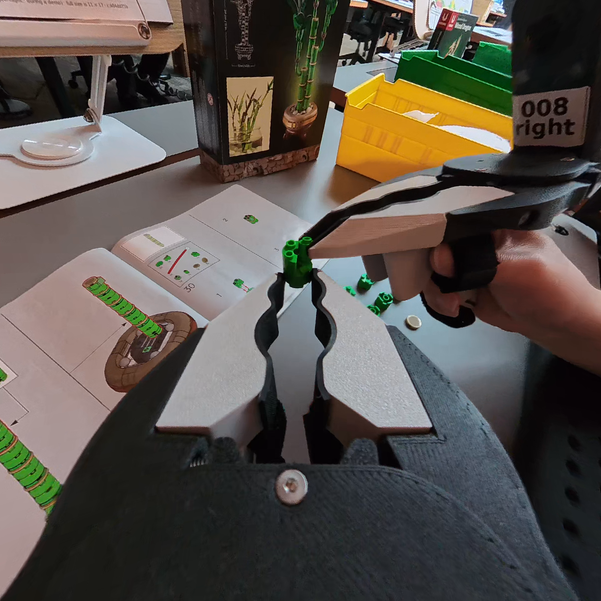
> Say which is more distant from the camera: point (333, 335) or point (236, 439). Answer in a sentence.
As for point (333, 335) and point (236, 439), the farther away is point (333, 335).
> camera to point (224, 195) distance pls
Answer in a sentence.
Point (224, 195) appears at a camera distance of 0.361 metres.
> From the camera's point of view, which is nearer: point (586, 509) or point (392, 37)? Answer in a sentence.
Between point (586, 509) and point (392, 37), the one more in the foreground is point (586, 509).
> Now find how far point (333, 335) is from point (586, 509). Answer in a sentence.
Taking depth into account, point (586, 509) and point (333, 335) are 0.239 metres apart.
